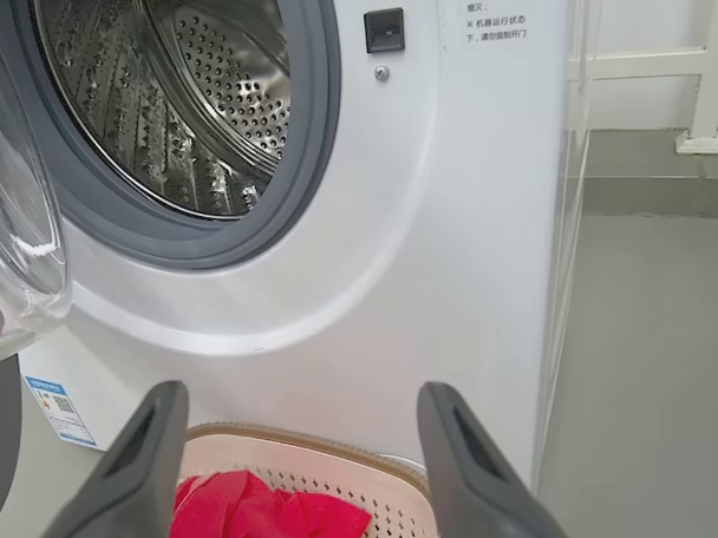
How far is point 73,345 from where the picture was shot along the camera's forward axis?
0.601 meters

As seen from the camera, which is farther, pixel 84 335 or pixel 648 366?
pixel 648 366

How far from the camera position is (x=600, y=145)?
1293 mm

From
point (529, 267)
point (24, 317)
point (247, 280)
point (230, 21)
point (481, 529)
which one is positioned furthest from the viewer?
point (230, 21)

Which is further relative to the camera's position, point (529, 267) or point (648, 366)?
point (648, 366)

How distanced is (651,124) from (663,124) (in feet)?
0.069

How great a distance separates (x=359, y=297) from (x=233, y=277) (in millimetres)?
126

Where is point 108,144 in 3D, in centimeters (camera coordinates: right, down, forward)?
(-26.1, -13.0, 59.8)

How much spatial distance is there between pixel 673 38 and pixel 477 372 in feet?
3.371

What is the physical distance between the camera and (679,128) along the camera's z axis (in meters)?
1.274

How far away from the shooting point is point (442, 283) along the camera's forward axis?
409 mm

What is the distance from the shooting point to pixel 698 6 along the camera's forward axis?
1.162m

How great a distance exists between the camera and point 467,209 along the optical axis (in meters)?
0.378

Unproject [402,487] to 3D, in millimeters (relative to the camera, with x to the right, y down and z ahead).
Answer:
(38, 191, 496)

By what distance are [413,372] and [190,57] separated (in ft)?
1.938

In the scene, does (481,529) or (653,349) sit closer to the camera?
(481,529)

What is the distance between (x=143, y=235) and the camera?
522 millimetres

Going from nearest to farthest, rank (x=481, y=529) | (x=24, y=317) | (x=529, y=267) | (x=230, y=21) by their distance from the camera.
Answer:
1. (x=481, y=529)
2. (x=24, y=317)
3. (x=529, y=267)
4. (x=230, y=21)

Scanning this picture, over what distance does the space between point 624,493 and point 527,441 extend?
0.824 feet

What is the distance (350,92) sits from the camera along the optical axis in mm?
387

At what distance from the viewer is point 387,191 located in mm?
408

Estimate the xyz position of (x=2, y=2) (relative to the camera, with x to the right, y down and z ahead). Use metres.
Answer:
(-0.301, -0.226, 0.488)

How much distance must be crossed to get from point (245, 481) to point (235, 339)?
0.427 feet
